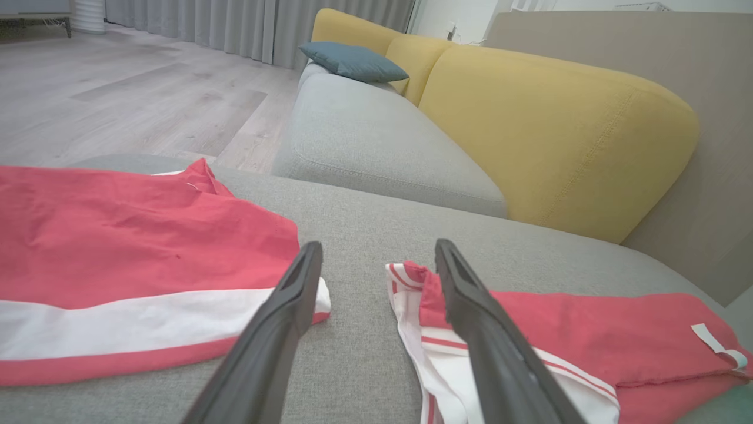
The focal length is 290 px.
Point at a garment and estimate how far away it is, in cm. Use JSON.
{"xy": [145, 259], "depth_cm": 19.4}
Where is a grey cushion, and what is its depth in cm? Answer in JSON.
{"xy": [365, 145], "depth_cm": 64.4}
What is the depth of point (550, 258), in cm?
39.5
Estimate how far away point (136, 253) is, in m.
0.193
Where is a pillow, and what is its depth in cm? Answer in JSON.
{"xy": [354, 62], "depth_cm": 148.9}
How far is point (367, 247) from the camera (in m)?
0.301
